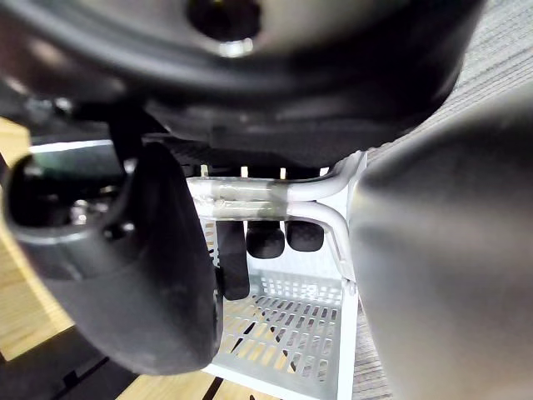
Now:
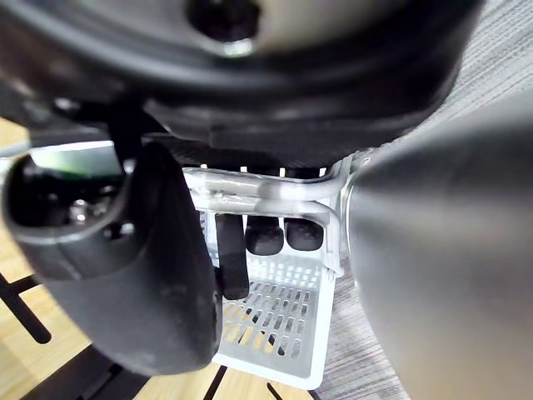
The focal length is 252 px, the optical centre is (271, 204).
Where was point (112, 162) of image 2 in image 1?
moved
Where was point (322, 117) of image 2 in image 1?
on the gripper
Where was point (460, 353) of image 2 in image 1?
out of view
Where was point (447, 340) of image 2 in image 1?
out of view
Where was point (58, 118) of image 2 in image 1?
on the gripper
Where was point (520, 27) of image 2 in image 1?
out of view
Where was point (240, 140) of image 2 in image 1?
on the gripper
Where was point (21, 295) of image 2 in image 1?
hidden
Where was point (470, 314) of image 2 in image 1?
out of view
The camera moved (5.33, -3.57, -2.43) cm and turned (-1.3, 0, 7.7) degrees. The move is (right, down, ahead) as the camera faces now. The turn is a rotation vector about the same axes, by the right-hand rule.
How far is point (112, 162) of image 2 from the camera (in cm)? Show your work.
In image 1: it moved, so can't triangulate
Depth ≈ 5.2 cm
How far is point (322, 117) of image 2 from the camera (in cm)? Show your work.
In image 1: it moves with the camera, so can't triangulate
Depth ≈ 5.3 cm
